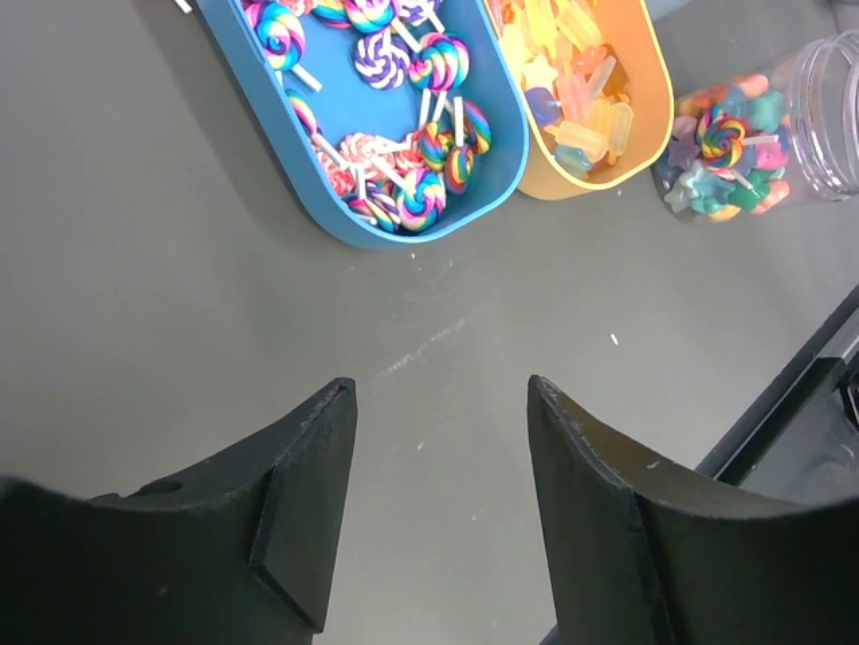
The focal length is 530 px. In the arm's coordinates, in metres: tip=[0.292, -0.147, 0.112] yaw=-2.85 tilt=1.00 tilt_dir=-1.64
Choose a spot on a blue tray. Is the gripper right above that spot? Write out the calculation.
Blue tray: pixel (346, 106)
Where the gripper would land: (337, 374)
Offset right in the image ≈ 0.001 m
Offset up in the image ≈ 0.118 m
Image right, in the arm's axes = (cos(yaw), sin(yaw)) = (cos(-2.85), sin(-2.85)) = (-0.958, -0.287)
Image up, in the arm's axes = (-sin(yaw), cos(yaw)) = (0.287, -0.958)
Move = offset right × image right + offset up × image up = 0.001 × (-0.958, -0.287) + 0.118 × (0.287, -0.958) = (0.033, -0.113) m
Target = tip + move = (0.292, -0.147) + (0.033, -0.113) = (0.325, -0.260) m
Distance to move = √(0.033² + (-0.113)²) = 0.118 m
Lined up (within 0.02 m)? 0.118 ≥ 0.02, so no
